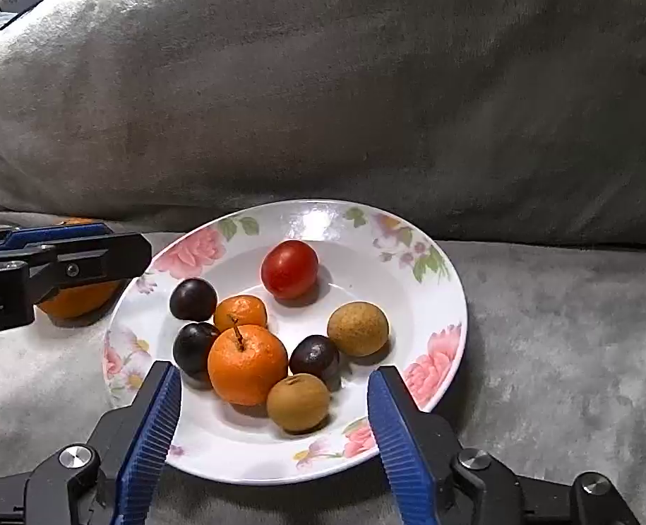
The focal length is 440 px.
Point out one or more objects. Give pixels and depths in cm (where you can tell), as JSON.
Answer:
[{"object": "stemmed mandarin", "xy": [248, 365], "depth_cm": 18.0}, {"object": "red tomato", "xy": [289, 270], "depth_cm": 23.3}, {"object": "smaller mandarin", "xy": [241, 312]}, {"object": "floral white plate", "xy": [325, 220], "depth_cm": 26.4}]

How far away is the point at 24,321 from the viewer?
10.0 cm

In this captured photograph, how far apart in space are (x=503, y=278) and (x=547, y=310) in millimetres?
35

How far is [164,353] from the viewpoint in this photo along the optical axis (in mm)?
211

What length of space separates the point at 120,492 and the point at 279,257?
17.7 centimetres

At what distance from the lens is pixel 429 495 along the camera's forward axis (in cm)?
7.3

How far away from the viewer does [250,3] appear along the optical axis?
0.667 feet

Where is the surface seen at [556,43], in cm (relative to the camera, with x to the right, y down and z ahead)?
(12.6, -11.3, 18.4)

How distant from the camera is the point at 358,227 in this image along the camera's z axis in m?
0.255

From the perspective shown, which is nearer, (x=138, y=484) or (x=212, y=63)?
(x=138, y=484)

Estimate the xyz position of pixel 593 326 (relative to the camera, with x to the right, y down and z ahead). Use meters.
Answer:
(0.149, 0.034, 0.204)

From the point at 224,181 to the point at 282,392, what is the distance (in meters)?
0.160

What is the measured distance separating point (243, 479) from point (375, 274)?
13.4cm

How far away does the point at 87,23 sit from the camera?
219mm

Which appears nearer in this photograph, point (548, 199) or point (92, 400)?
point (92, 400)

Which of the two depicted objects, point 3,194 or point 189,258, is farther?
point 3,194

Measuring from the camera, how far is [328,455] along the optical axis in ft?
0.489

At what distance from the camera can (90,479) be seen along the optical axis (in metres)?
0.066
